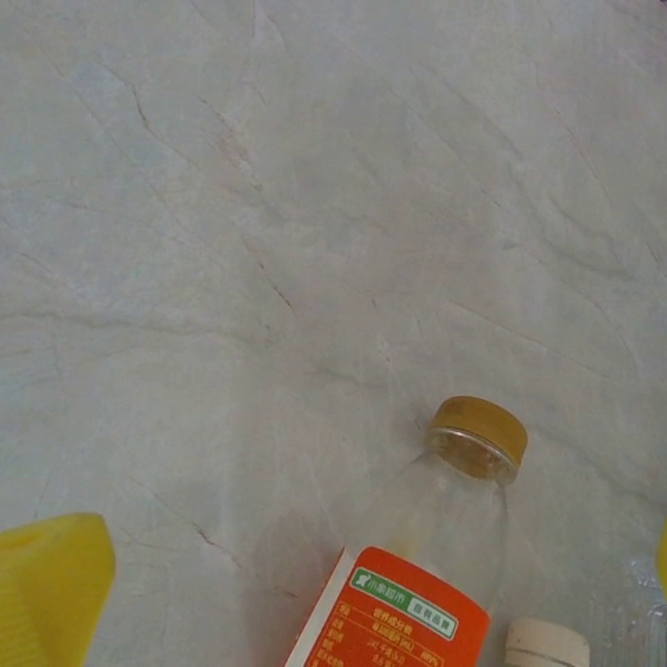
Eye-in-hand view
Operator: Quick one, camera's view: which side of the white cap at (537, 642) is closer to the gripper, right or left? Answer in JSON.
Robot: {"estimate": "left"}
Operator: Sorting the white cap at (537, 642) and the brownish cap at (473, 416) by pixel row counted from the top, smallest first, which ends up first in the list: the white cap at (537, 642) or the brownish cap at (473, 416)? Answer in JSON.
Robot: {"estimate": "the brownish cap"}
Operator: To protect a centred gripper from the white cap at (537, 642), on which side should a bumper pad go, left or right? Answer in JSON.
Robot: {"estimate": "right"}
